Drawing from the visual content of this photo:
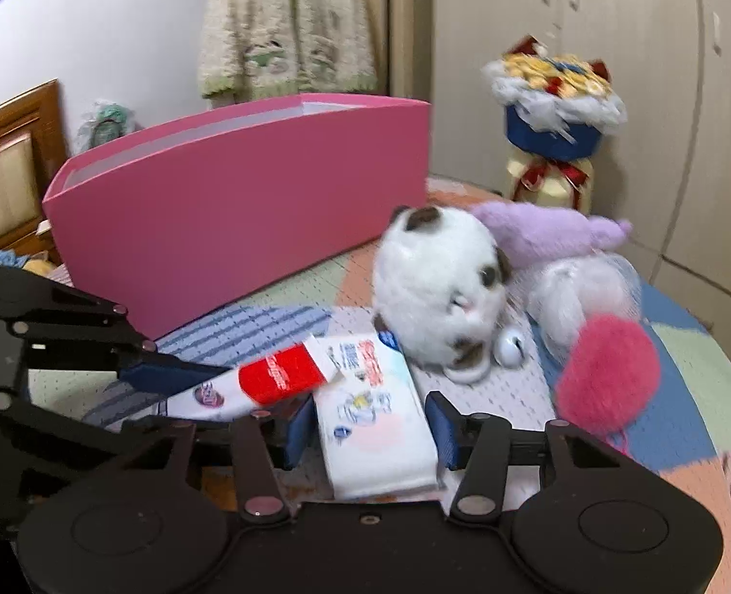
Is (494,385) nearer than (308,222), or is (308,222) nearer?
(494,385)

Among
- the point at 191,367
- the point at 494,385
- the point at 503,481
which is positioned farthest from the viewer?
the point at 494,385

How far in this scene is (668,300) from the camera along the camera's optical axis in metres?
0.259

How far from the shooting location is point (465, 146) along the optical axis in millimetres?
926

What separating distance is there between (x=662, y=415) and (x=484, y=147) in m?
0.891

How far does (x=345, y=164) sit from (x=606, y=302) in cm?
19.2

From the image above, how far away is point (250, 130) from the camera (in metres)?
0.188

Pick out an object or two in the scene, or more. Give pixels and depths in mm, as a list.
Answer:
- white wipes pack [376, 418]: 132 mm
- white plush toy [439, 297]: 157 mm
- pink fluffy ball [608, 370]: 135 mm
- purple plush [550, 234]: 190 mm

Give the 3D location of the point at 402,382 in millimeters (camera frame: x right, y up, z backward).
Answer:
(15, -35, -147)

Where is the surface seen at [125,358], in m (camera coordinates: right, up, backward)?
(-0.104, -0.025, -0.130)

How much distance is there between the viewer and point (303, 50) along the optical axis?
3.004ft

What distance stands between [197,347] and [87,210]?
0.106 metres

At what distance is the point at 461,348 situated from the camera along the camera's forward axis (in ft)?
0.536

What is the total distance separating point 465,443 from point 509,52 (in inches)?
31.59

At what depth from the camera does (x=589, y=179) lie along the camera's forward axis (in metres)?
0.590

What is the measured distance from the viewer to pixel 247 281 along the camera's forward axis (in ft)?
0.782

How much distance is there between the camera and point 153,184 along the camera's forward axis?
0.537 ft
